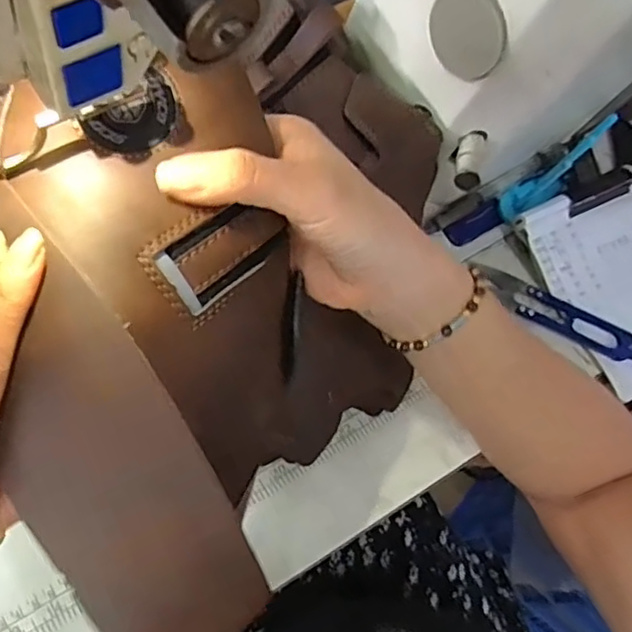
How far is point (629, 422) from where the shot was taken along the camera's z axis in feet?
1.219

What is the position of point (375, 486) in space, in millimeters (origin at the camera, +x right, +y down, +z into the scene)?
(34, 106, 379)

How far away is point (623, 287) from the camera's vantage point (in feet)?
1.503

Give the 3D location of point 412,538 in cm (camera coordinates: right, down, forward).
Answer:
(7.8, 19.2, 52.6)

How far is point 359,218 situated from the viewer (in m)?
0.244

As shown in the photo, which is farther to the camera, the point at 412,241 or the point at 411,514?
the point at 411,514

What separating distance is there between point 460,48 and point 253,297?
185 mm

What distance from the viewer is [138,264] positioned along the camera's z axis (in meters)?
0.217

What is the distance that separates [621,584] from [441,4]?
0.309 m

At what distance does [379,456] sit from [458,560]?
0.692 feet

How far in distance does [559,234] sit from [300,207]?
0.937 feet

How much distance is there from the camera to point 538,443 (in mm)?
346

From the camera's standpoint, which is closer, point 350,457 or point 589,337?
point 350,457

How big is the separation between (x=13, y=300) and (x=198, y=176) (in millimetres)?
79

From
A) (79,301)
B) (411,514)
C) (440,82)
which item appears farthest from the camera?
(411,514)

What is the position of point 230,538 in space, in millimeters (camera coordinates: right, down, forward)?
(-29, 74, 194)

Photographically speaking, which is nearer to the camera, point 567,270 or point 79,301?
point 79,301

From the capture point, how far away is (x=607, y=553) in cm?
32.6

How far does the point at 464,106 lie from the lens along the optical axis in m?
0.372

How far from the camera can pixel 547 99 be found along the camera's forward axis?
0.360 m

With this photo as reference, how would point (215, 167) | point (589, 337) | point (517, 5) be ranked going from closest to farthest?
1. point (215, 167)
2. point (517, 5)
3. point (589, 337)

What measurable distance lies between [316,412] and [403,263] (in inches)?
5.05

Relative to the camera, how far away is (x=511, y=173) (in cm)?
47.2
